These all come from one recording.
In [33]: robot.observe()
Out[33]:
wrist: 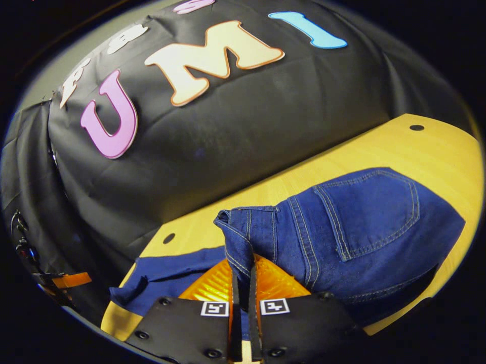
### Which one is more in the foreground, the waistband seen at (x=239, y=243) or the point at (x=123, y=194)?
waistband seen at (x=239, y=243)

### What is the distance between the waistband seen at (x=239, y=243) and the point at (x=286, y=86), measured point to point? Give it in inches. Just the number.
16.9

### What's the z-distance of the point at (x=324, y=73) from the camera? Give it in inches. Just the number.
12.7

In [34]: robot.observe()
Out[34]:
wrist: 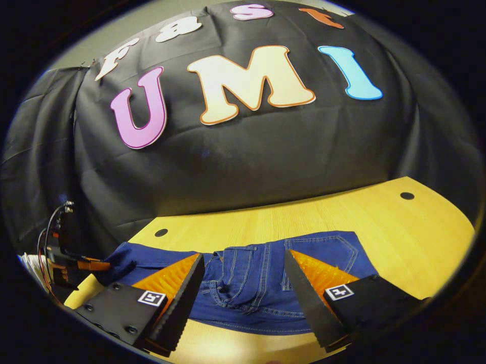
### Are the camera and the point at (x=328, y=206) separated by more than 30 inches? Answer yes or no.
no

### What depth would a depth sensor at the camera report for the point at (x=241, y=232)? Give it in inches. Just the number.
16.4

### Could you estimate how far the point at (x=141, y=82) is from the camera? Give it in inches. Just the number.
15.8

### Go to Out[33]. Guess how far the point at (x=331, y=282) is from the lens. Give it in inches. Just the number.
4.0

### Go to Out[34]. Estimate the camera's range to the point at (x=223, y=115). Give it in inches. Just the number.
17.2

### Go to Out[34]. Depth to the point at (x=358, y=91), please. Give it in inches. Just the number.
14.6

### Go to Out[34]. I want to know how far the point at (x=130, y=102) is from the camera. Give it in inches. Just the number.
17.0

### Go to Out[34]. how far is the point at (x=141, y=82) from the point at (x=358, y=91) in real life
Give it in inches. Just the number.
30.8

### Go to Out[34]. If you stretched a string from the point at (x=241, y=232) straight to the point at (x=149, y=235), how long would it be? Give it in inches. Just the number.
12.9

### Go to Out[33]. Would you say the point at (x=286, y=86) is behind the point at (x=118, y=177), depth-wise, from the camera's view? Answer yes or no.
no

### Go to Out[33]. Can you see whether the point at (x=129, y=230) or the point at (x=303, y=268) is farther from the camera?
point at (x=129, y=230)

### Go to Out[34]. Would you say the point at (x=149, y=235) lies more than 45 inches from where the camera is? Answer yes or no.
no

